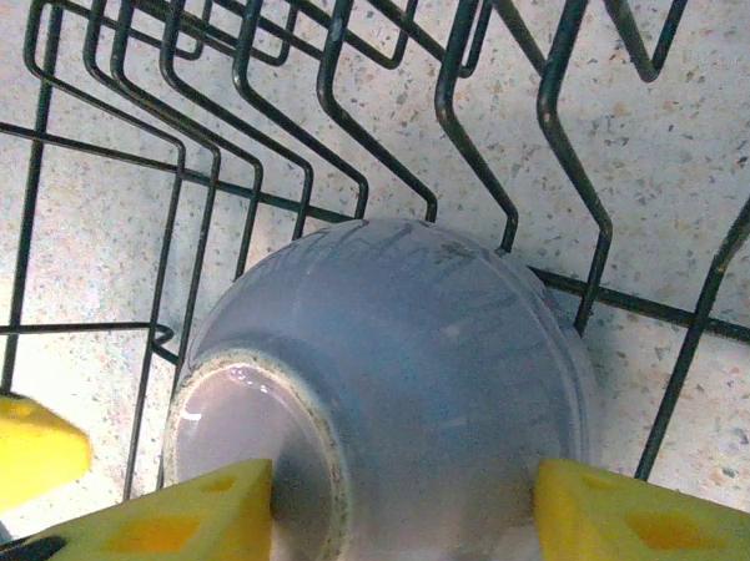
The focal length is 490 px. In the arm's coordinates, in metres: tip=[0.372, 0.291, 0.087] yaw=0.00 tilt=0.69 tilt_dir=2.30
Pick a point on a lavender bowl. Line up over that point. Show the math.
Lavender bowl: pixel (399, 362)
Spot straight below the gripper: (408, 485)
Gap right in the image ≈ 0.003 m
Gap up in the image ≈ 0.024 m
Image right, in the arm's axes = (cos(yaw), sin(yaw)) = (cos(0.00), sin(0.00)) = (1.000, 0.000)
Image up, in the arm's axes = (-sin(yaw), cos(yaw)) = (0.000, 1.000)
Move = gap right × image right + gap up × image up = 0.003 × (1.000, 0.000) + 0.024 × (0.000, 1.000) = (0.003, 0.024) m
Goal = tip + move = (0.372, 0.291) + (0.003, 0.024) = (0.375, 0.315) m
Distance to move = √(0.003² + 0.024²) = 0.024 m
Lined up already (within 0.02 m)? 0.024 ≥ 0.02, so no
